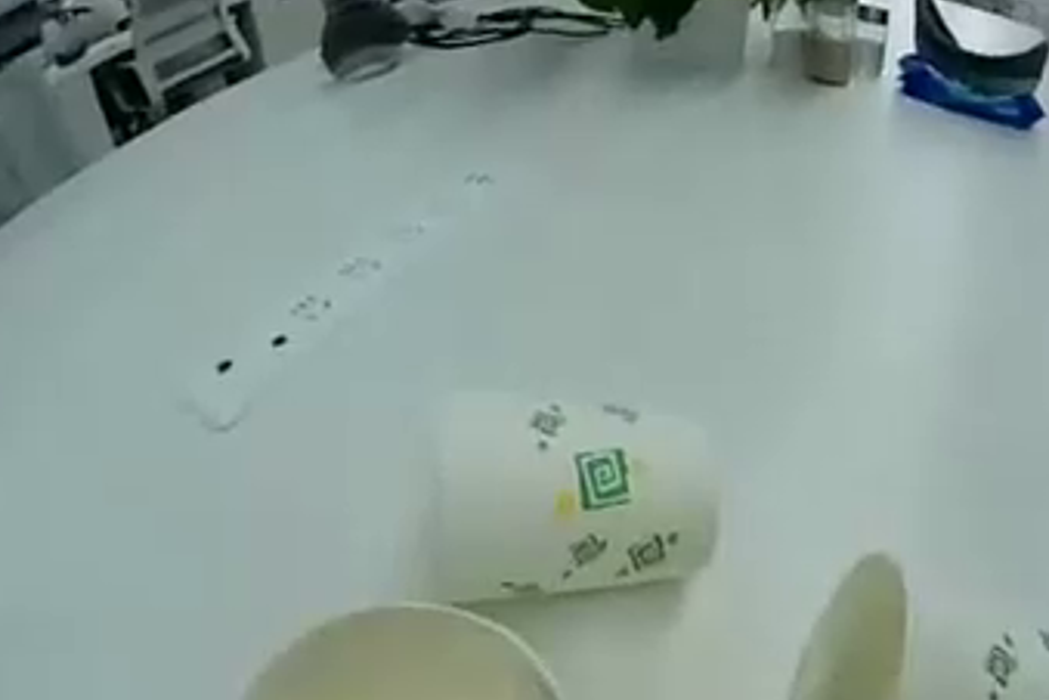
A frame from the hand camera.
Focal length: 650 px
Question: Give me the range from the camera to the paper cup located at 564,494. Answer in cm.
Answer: roughly 18.0cm

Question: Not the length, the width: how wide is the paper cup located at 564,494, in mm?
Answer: roughly 55mm

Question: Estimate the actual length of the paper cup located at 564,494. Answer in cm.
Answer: roughly 8.1cm

